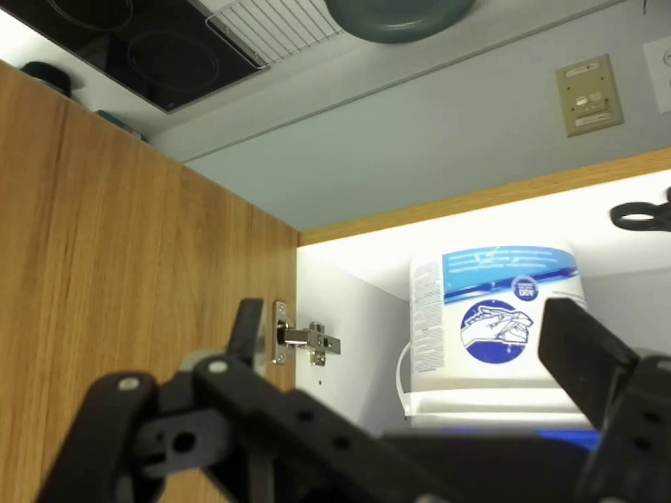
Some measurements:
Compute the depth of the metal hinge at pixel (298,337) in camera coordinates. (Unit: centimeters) 47.7
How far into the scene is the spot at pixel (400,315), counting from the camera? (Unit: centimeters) 72.0
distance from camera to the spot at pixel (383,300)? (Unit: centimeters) 68.2
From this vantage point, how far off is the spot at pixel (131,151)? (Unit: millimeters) 348
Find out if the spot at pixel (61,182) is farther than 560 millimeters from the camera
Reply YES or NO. NO.
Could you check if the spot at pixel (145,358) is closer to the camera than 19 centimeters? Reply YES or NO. NO.
